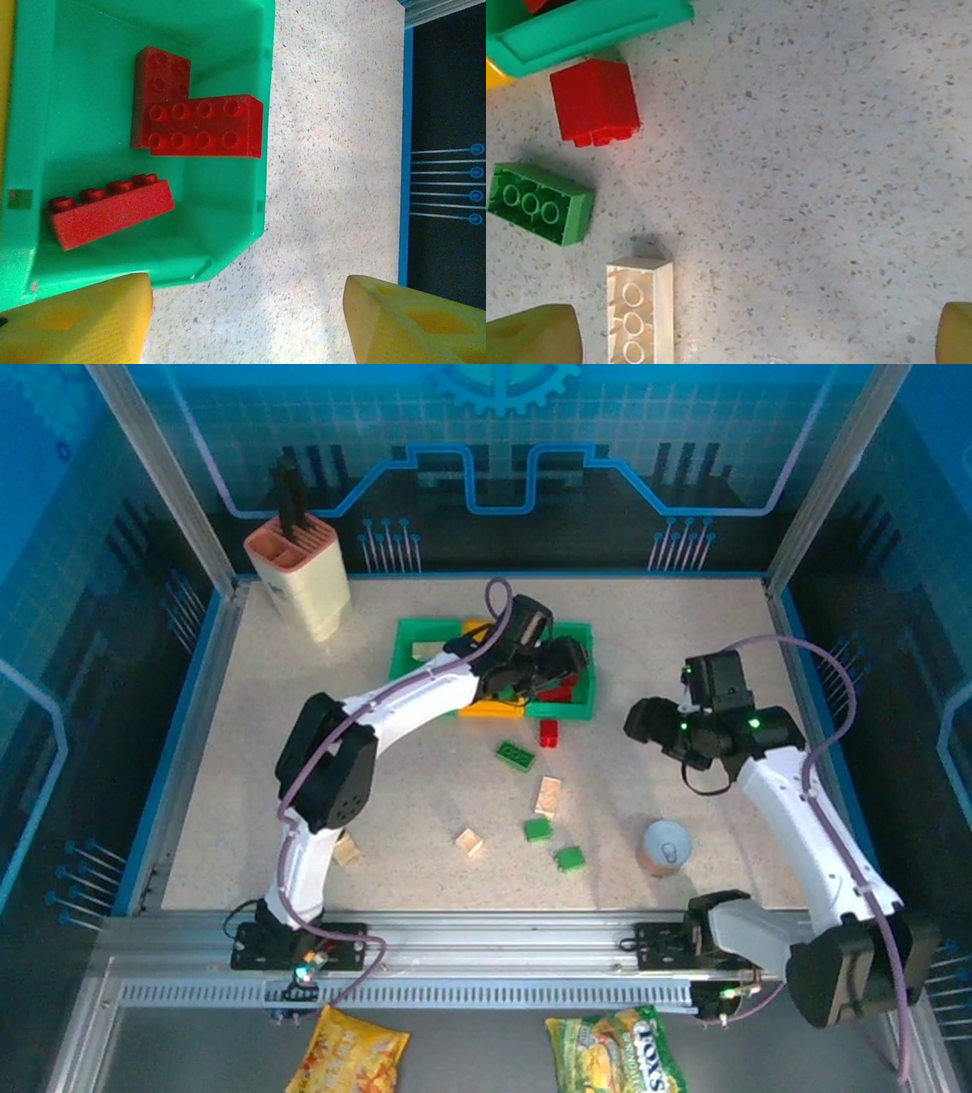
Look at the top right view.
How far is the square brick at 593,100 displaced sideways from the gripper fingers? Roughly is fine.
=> left 0.08 meters
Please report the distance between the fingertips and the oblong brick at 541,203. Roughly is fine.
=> approximately 0.25 meters
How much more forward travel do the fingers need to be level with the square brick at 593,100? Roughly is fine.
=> approximately 0.19 meters
